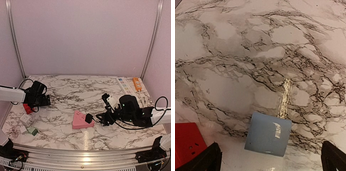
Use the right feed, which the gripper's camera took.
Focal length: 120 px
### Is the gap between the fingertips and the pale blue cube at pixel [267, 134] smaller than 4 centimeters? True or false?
True

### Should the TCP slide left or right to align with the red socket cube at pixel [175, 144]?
Left

